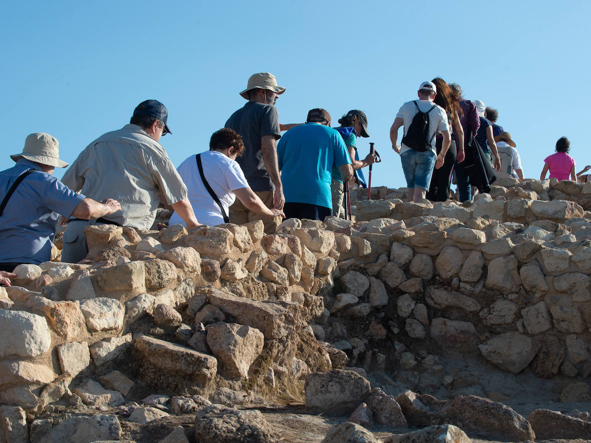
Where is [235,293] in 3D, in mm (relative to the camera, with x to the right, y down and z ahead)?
(-358, 432, 4018)

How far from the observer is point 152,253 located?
3812mm

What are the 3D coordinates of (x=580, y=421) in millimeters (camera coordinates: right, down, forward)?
(1177, 826, 2759)

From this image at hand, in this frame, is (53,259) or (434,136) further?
(434,136)

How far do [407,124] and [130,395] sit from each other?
4493 mm

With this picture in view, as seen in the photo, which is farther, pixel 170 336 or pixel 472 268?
pixel 472 268

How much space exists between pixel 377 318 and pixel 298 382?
1.47 metres

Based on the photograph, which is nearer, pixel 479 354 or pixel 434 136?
pixel 479 354

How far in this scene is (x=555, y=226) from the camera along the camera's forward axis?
5812 millimetres

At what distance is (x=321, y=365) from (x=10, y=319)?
1.76 metres

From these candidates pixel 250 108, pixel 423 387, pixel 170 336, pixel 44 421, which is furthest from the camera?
pixel 250 108

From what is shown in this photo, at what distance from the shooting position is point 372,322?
4945 millimetres

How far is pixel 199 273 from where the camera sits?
387cm

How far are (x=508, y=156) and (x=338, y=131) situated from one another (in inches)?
169

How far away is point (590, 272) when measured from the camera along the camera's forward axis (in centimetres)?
492

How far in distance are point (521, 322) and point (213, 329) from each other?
2.68m

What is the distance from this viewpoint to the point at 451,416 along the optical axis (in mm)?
2853

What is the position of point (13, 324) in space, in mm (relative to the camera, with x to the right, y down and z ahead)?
(-1160, 424, 2791)

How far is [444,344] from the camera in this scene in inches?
198

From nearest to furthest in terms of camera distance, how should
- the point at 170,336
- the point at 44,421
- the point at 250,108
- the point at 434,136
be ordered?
the point at 44,421
the point at 170,336
the point at 250,108
the point at 434,136

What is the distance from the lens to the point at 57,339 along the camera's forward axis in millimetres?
2921

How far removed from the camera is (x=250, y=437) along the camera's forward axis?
2390 millimetres

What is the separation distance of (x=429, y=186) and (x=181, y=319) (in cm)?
473
